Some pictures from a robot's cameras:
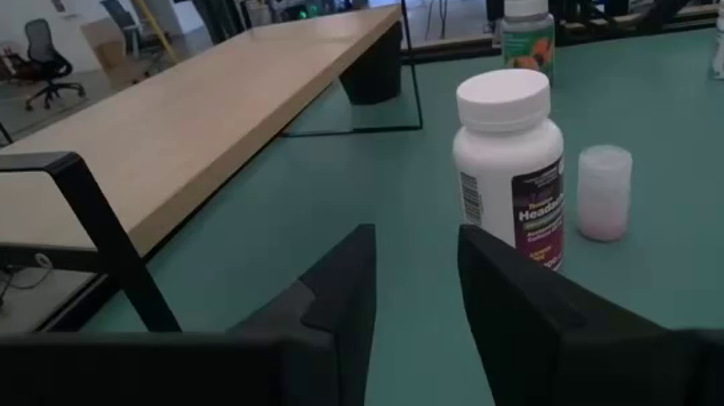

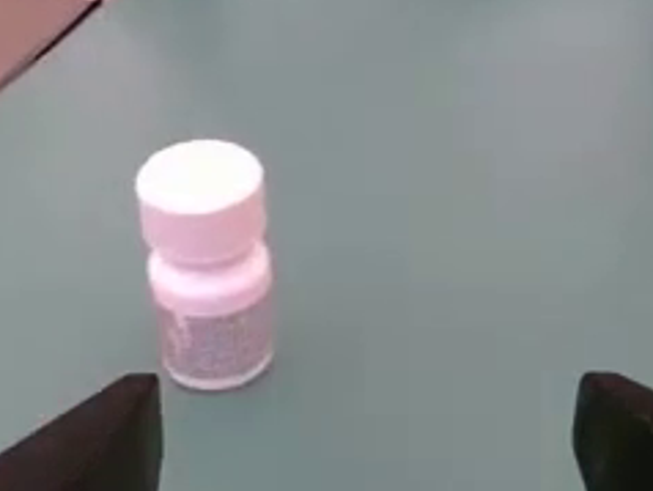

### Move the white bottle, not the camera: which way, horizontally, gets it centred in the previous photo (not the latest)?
left

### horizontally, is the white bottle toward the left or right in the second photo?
left

